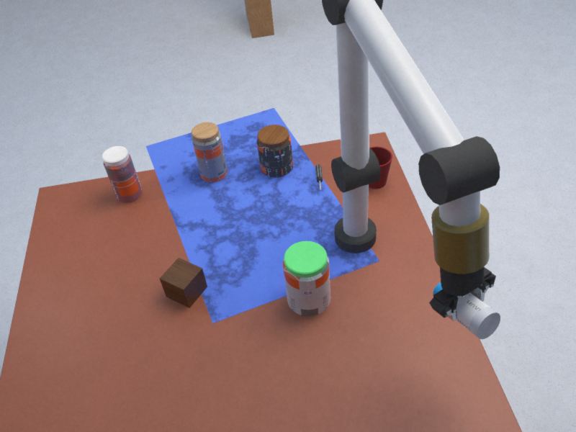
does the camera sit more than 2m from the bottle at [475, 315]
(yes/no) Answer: no
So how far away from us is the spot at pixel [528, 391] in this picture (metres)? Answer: about 1.67m
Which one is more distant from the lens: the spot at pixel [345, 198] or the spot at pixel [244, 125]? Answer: the spot at pixel [244, 125]
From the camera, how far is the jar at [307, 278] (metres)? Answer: about 1.08m
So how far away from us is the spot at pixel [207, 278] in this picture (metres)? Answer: about 1.25m
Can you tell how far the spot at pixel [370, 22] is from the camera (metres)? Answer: about 0.86m
